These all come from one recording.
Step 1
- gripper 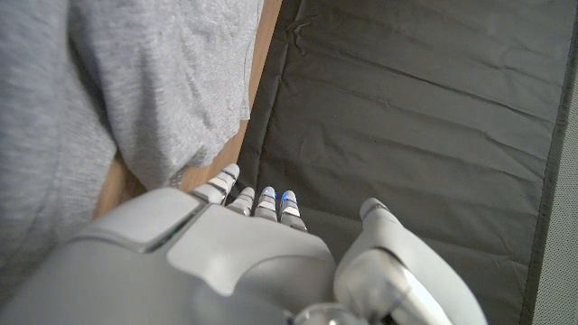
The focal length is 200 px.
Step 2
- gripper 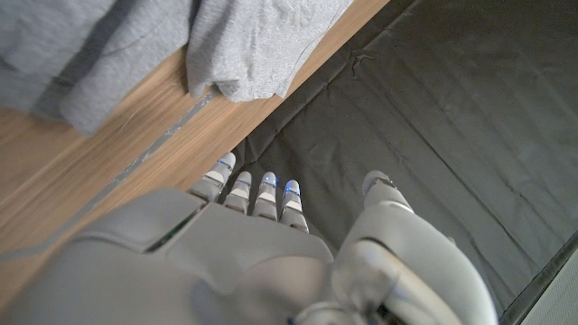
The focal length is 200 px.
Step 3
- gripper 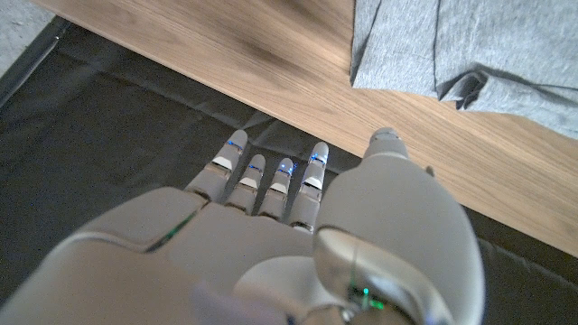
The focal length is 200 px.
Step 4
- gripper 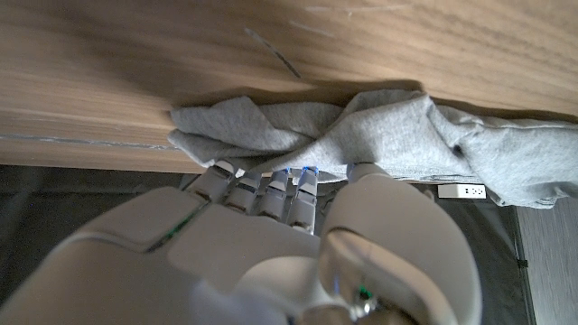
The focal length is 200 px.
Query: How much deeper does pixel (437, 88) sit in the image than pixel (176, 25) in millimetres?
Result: 35 mm
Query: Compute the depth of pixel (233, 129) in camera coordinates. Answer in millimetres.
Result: 109 mm
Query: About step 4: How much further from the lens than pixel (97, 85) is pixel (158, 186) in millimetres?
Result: 346 mm
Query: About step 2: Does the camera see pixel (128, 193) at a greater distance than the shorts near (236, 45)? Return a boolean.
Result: True
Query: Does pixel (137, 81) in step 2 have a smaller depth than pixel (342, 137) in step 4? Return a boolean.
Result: False
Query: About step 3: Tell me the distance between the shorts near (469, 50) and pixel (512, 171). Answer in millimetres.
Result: 218 mm
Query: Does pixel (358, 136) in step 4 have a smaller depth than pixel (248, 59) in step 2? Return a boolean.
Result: True
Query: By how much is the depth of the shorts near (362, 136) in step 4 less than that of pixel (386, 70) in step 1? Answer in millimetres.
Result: 418 mm
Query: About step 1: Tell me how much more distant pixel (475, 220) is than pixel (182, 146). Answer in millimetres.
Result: 366 mm
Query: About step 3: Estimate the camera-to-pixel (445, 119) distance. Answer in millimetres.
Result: 233 mm
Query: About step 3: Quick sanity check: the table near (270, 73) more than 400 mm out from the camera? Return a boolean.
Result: False
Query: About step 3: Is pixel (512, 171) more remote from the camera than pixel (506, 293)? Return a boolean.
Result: False
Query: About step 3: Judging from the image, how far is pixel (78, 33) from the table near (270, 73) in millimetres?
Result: 353 mm
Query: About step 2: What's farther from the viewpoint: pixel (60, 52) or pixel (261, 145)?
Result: Pixel (261, 145)
